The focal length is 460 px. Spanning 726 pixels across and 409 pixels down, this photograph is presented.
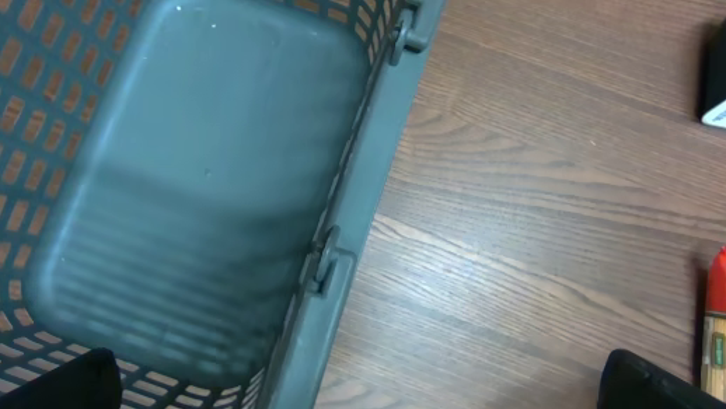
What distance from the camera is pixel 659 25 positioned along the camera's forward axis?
50.6 centimetres

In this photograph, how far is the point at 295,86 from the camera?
1.449 feet

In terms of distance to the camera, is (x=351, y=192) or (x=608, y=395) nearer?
(x=608, y=395)

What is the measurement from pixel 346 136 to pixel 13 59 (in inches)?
10.45

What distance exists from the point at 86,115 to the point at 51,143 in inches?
1.70

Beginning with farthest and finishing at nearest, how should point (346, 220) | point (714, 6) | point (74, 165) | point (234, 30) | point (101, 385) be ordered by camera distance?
point (714, 6)
point (234, 30)
point (74, 165)
point (346, 220)
point (101, 385)

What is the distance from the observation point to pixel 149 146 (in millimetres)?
425

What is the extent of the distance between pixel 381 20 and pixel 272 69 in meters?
0.134

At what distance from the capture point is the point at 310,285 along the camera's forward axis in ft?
0.545

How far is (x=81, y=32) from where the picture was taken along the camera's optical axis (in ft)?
1.219

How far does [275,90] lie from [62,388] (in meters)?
0.395

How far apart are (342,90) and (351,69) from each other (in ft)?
0.074

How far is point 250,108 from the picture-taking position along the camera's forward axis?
17.17 inches

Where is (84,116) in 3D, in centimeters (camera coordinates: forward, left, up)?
(40.4, 25.1, 7.9)

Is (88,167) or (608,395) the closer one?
(608,395)

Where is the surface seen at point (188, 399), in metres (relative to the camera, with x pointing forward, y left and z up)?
(0.358, 0.141, -0.158)

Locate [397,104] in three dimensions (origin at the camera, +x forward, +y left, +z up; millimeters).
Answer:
(183, -14, 40)

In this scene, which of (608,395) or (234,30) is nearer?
(608,395)

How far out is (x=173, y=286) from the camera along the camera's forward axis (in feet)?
1.337

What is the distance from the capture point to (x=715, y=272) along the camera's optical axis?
44.8cm

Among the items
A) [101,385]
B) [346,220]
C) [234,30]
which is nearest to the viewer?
[101,385]

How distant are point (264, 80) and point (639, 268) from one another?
418 mm

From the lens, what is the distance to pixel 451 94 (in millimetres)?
478
